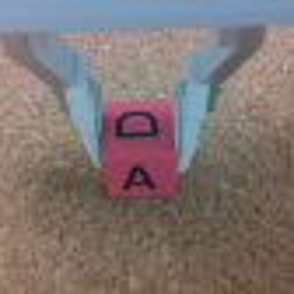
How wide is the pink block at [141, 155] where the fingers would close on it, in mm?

33 millimeters

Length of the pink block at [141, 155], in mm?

47 millimeters

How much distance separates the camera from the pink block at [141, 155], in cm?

17.3 centimeters

